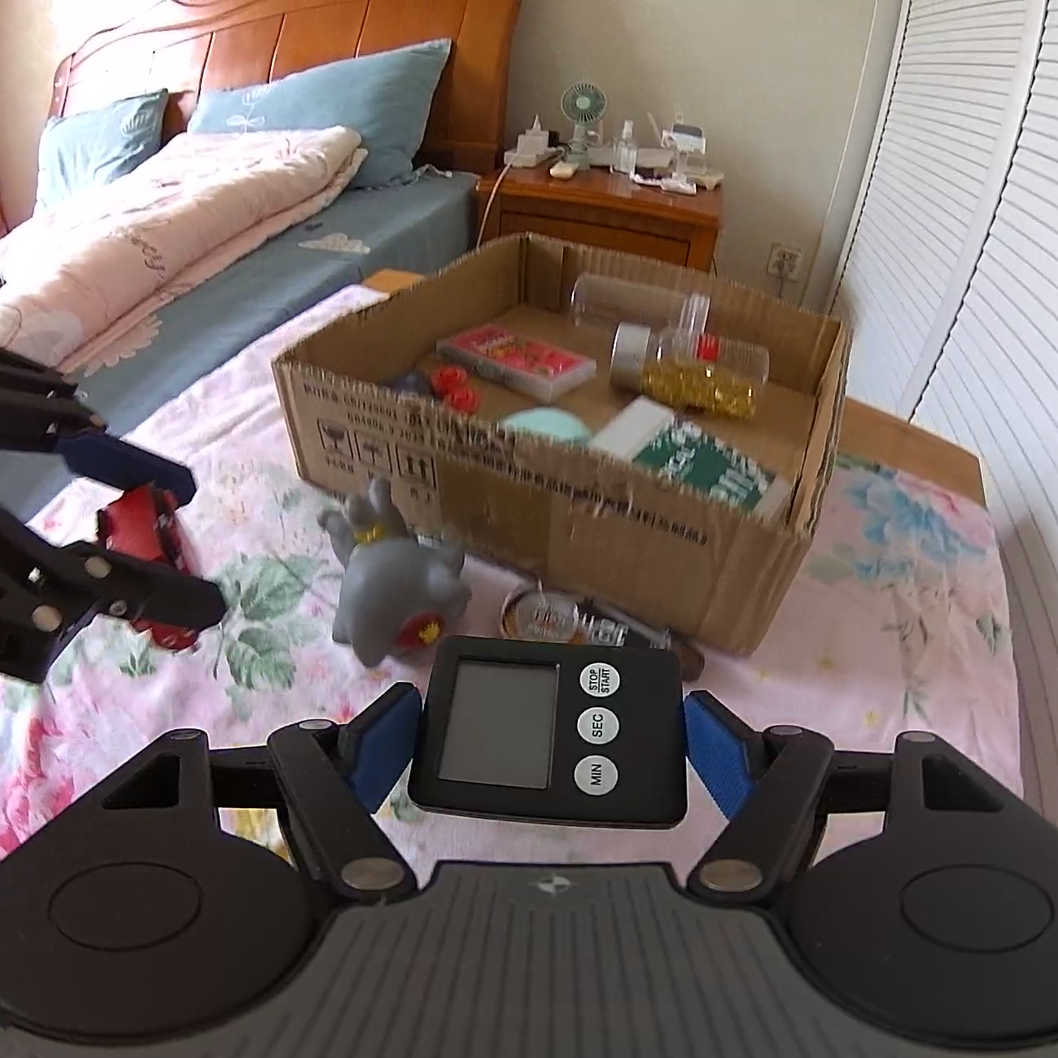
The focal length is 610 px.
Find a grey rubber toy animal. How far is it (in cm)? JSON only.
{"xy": [395, 579], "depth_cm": 22.3}
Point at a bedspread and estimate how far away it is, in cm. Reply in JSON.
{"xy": [900, 619], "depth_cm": 27.1}
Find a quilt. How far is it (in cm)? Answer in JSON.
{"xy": [168, 212], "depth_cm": 64.7}
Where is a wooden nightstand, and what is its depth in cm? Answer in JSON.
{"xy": [615, 208], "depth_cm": 98.9}
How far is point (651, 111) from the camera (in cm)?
112.4
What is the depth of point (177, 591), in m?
0.147
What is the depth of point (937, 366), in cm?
64.0
